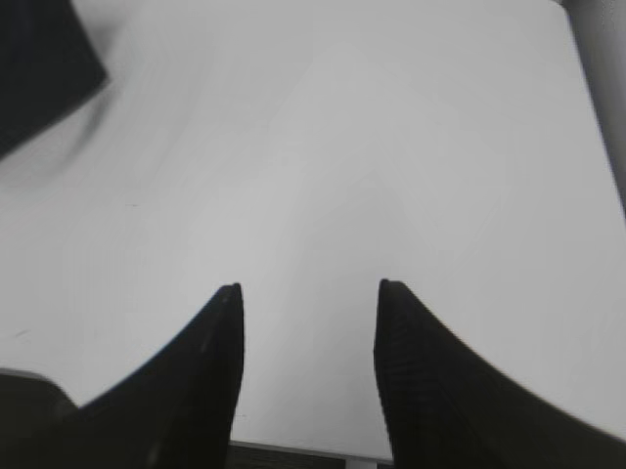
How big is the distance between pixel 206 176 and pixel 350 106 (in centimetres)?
16.7

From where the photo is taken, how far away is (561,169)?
46.3cm

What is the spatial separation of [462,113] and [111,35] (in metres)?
0.386

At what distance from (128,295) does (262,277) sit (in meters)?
0.098

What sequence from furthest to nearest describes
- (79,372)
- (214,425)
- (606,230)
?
(606,230), (79,372), (214,425)

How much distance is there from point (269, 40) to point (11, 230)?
1.073 feet

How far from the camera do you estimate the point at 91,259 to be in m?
0.368

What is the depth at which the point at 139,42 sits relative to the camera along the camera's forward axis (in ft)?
1.720

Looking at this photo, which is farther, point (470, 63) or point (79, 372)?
point (470, 63)

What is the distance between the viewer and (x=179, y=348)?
8.7 centimetres

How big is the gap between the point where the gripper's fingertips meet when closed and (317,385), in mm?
224

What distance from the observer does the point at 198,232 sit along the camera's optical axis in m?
0.390

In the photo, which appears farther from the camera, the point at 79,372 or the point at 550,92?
the point at 550,92

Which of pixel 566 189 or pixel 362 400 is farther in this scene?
pixel 566 189

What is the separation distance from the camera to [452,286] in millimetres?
380

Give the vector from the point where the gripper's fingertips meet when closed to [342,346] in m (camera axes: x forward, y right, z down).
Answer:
(0.223, 0.021, 0.067)

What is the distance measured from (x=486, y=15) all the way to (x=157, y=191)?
0.464 meters

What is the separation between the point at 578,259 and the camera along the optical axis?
404 mm

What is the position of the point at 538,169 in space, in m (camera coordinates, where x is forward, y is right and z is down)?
(0.461, 0.213, -0.045)

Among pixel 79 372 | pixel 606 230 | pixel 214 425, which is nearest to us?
pixel 214 425

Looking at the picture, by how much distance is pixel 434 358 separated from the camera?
0.084 m

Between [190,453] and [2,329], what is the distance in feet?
1.086

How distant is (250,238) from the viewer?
15.38 inches

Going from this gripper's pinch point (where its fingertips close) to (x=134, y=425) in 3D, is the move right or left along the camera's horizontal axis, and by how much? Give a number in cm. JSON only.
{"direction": "left", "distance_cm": 2.3}

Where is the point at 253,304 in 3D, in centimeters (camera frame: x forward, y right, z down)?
(35.7, -4.6, 6.5)

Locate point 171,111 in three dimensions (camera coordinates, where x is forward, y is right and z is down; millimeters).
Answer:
(467, -139, -102)

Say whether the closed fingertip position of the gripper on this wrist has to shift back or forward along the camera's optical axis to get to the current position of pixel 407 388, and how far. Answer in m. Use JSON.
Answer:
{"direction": "back", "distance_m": 0.028}
